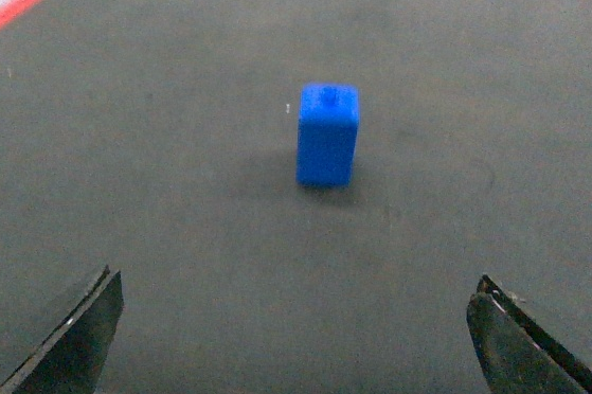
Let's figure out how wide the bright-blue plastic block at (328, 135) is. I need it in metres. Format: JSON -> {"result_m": 0.044}
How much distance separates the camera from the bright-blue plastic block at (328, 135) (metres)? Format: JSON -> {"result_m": 0.321}
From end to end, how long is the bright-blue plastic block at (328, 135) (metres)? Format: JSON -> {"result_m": 0.084}
